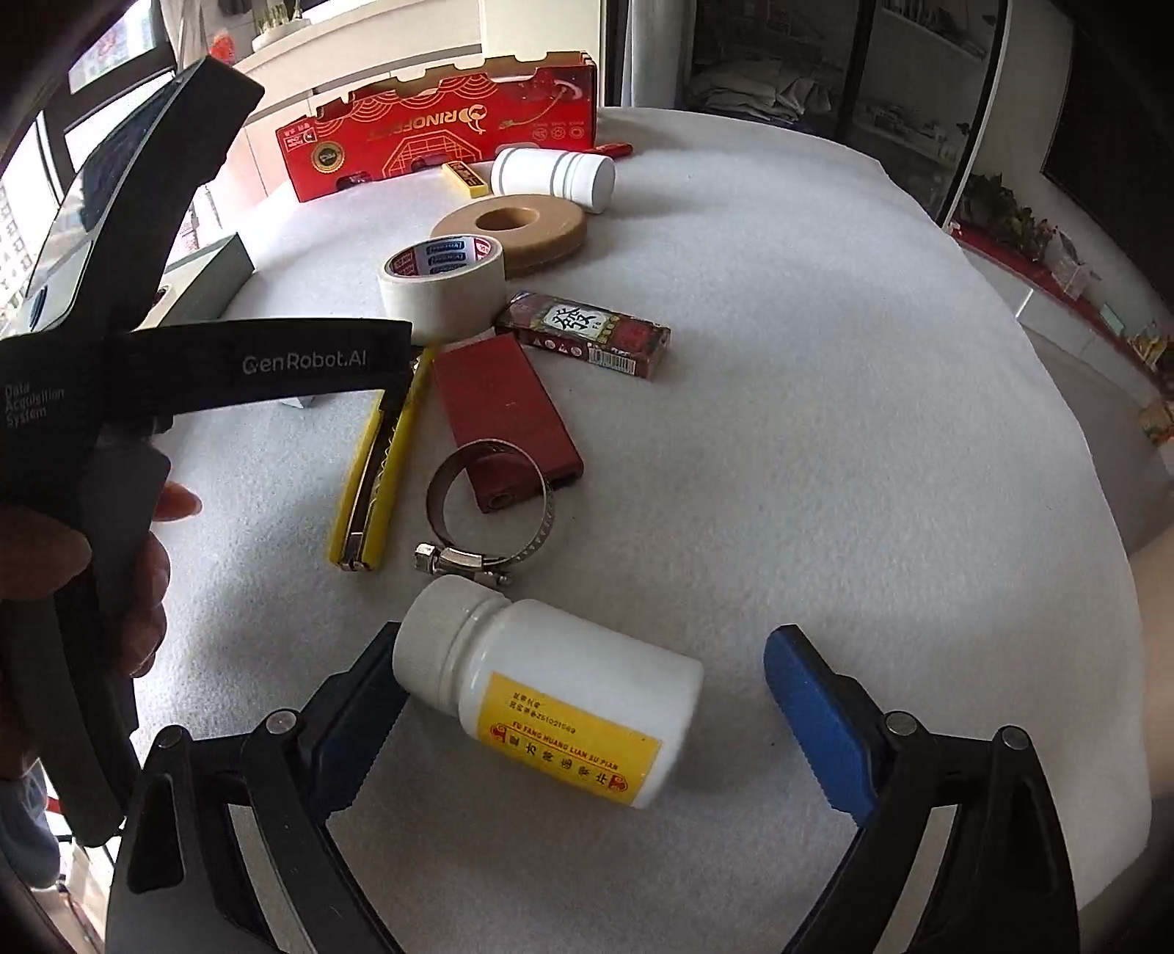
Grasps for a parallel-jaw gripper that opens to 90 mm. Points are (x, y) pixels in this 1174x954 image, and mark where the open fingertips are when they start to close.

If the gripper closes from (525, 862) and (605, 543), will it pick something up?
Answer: Yes

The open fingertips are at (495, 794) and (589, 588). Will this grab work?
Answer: Yes

